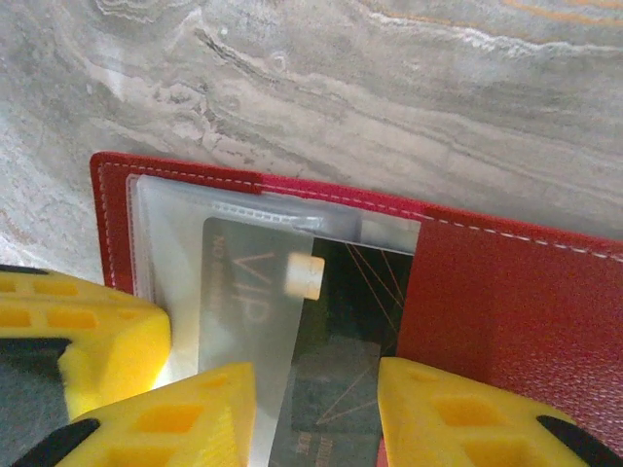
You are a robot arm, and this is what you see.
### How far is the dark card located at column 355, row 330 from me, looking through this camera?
9.4 centimetres

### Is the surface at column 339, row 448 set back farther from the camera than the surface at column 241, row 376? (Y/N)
Y

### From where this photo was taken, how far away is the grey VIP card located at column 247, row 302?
10.1 centimetres

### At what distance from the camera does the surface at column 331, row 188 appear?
9.3 centimetres

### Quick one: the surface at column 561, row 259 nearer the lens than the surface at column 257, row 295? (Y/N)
Y

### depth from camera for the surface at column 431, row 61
7.8 centimetres

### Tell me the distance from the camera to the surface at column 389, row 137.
8.6 centimetres

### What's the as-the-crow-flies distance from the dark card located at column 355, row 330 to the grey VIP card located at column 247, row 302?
2.9 centimetres

